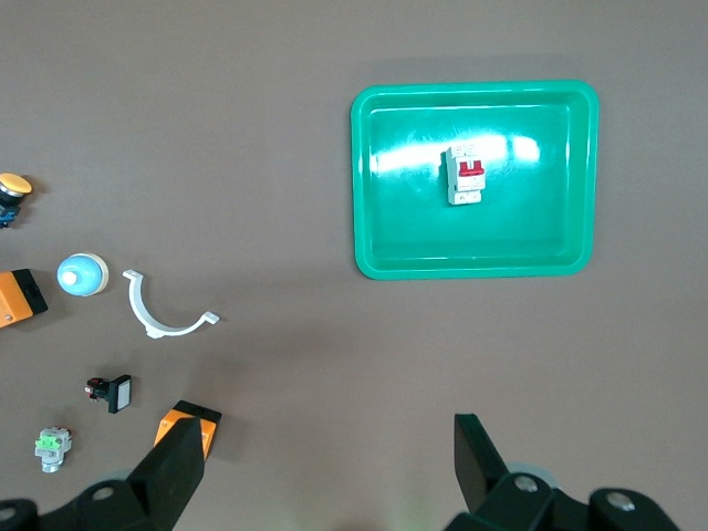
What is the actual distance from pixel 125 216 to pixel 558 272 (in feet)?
2.087

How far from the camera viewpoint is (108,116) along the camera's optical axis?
2.009 feet

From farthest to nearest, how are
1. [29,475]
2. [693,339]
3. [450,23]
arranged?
[29,475] → [693,339] → [450,23]

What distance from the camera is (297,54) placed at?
1.946 feet

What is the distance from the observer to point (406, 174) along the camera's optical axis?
2.009 feet

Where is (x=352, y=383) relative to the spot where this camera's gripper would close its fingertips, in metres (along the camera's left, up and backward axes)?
(-0.004, -0.119, -0.497)

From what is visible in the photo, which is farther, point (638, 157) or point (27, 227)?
point (27, 227)

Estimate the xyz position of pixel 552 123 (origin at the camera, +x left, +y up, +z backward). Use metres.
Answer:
(-0.274, 0.202, -0.596)

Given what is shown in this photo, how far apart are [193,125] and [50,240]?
283 millimetres

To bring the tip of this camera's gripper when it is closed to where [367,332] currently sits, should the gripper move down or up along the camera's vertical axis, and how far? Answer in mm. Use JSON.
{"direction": "down", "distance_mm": 39}

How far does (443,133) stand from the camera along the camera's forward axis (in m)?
0.603

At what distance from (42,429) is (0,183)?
0.393 m

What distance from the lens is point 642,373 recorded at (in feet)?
2.119

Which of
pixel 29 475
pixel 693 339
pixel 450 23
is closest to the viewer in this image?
pixel 450 23

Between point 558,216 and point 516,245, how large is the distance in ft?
0.236

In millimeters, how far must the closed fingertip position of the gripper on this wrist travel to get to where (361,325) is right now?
484

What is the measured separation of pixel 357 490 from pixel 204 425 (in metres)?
0.266

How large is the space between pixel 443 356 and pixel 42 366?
24.78 inches

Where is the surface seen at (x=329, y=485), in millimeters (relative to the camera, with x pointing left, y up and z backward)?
(45, -352, -688)

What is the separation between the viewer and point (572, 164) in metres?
0.600

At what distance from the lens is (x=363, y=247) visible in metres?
0.610

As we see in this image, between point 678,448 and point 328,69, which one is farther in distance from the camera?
point 678,448

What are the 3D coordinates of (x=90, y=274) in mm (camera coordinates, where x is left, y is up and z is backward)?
(387, -11, -616)

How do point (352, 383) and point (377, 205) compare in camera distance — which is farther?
point (352, 383)

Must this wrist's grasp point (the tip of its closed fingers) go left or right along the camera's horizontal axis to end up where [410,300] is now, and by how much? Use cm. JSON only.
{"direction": "right", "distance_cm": 9.1}

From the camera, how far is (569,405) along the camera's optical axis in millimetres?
657

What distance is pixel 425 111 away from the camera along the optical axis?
599 millimetres
